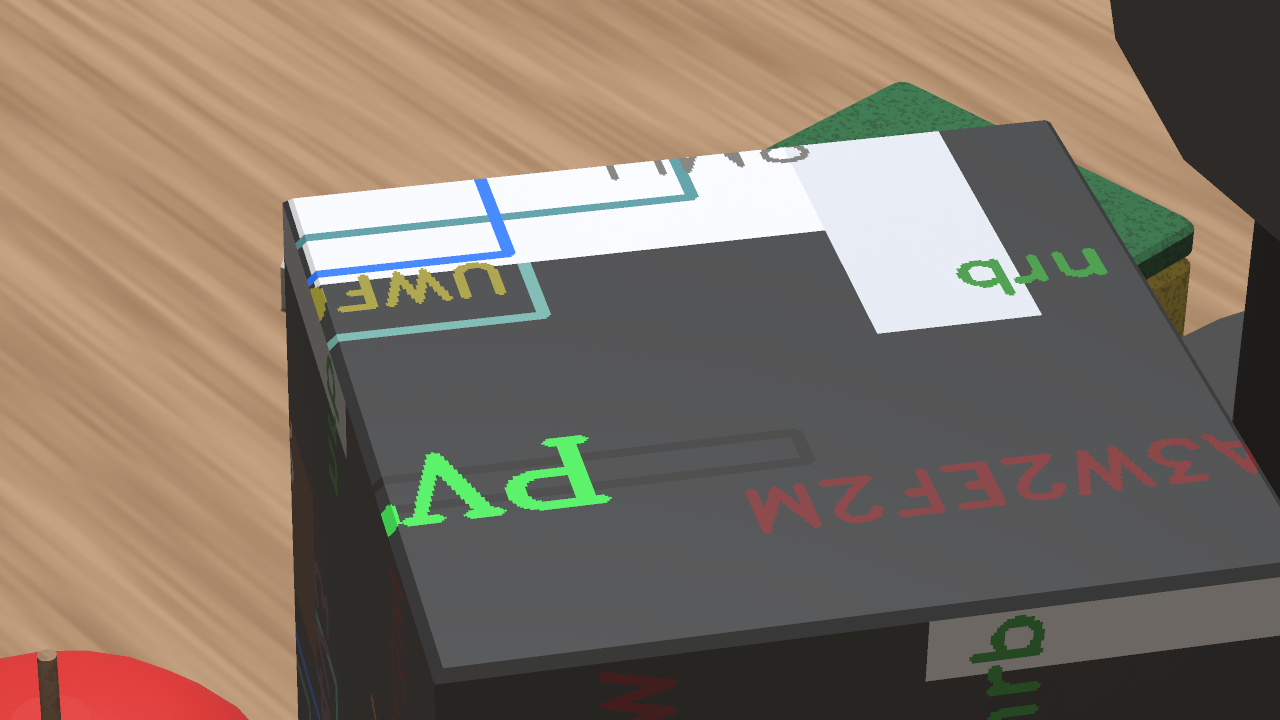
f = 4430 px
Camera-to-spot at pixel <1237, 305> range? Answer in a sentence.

It's 76.6 centimetres away.

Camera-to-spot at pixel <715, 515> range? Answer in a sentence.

It's 34.3 centimetres away.

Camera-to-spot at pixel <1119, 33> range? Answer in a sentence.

It's 60.3 centimetres away.

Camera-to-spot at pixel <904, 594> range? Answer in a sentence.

It's 33.5 centimetres away.

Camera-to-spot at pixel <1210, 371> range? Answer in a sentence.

It's 68.6 centimetres away.

